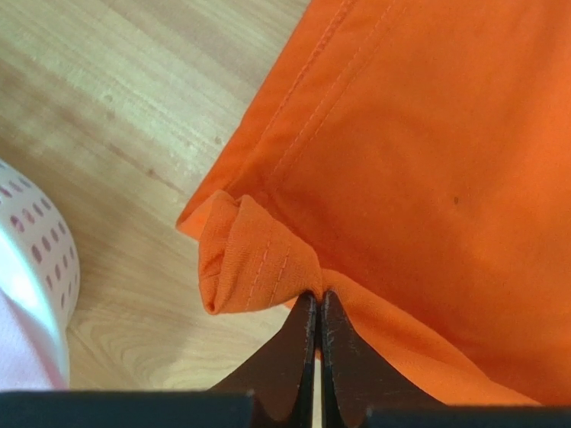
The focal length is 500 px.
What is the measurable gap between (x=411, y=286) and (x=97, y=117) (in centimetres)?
16.0

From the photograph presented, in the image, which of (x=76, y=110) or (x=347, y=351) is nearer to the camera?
(x=347, y=351)

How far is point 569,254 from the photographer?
0.759 ft

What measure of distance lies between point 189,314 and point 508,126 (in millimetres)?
172

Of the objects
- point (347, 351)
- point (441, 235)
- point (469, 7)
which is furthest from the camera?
point (441, 235)

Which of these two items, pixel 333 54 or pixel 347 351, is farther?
pixel 333 54

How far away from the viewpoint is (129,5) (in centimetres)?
21.0

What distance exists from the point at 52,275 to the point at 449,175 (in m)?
0.168

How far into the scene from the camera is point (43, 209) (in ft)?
0.663

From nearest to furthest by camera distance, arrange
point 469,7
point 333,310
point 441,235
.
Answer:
1. point 333,310
2. point 469,7
3. point 441,235

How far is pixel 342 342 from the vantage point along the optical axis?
10.0 centimetres

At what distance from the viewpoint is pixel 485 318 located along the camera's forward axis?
0.778ft

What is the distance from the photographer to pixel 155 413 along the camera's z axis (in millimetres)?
33

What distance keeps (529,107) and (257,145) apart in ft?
0.400

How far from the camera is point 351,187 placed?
222mm

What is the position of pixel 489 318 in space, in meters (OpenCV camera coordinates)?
(0.102, 0.052, 0.237)

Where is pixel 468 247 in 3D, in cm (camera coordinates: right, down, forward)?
(8.7, 1.6, 22.9)

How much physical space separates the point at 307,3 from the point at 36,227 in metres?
0.138

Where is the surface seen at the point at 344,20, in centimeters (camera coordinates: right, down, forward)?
(2.5, -8.0, 20.7)

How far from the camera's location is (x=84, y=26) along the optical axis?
21.1 centimetres

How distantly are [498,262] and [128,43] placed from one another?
19.3 cm

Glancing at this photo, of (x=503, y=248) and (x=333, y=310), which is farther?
(x=503, y=248)

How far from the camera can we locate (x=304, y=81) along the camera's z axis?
0.694 ft
